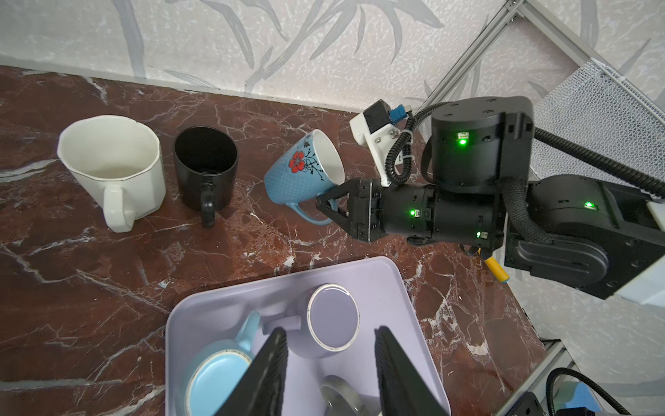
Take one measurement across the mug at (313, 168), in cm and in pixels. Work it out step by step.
Physical size ≈ 10.9 cm
Opposite edges: (292, 208), (330, 140)
Apparent size = √((330 - 292)² + (208 - 140)²) = 78 px
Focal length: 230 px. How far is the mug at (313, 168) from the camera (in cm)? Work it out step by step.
Depth = focal length · physical size / apparent size = 230 · 10.9 / 78 = 32.1 cm
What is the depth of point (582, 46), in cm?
49.8
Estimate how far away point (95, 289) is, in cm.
27.7
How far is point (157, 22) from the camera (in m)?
0.404
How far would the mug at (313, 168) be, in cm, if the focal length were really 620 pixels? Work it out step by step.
Depth = focal length · physical size / apparent size = 620 · 10.9 / 78 = 86.6 cm
